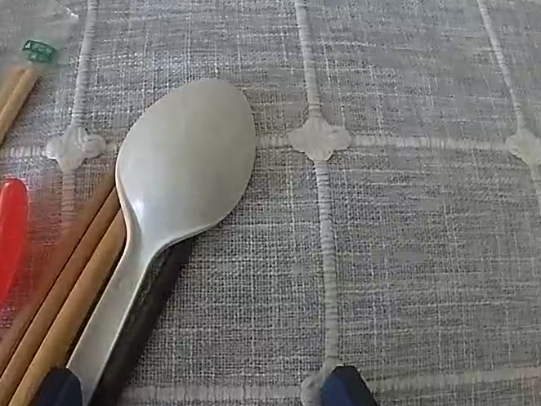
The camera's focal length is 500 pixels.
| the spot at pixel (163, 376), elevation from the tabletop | 0.0 centimetres |
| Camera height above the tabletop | 12.8 centimetres |
